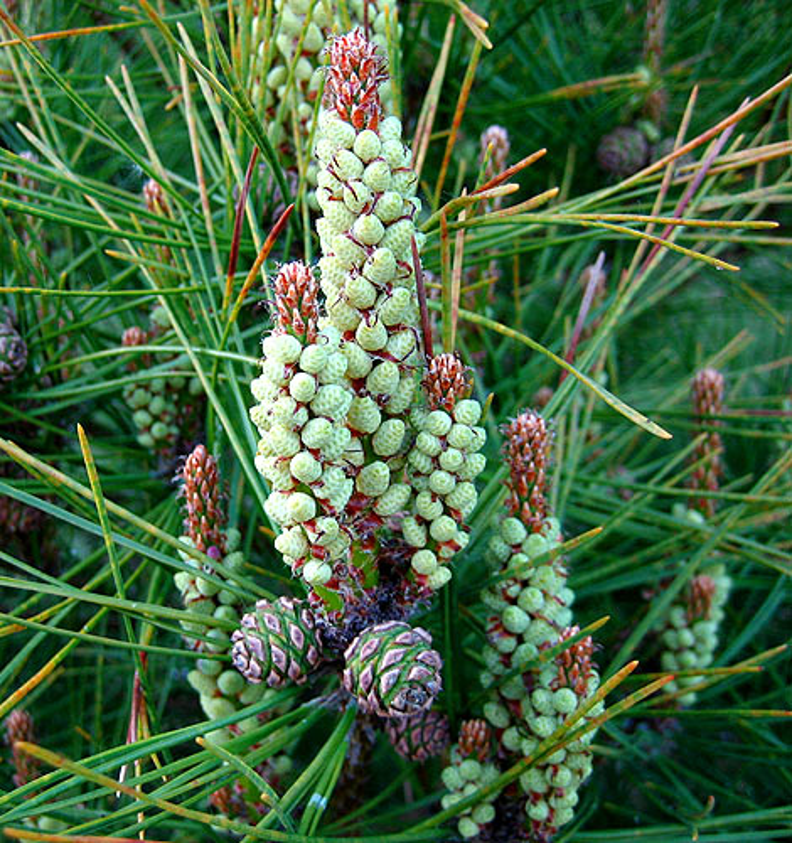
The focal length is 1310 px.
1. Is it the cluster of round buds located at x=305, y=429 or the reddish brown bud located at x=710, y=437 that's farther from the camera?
The reddish brown bud.
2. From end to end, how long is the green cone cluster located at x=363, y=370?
96 millimetres.
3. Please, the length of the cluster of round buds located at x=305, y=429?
53 millimetres.
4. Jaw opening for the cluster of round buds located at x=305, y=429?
18 millimetres.
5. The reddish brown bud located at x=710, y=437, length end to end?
39 millimetres.
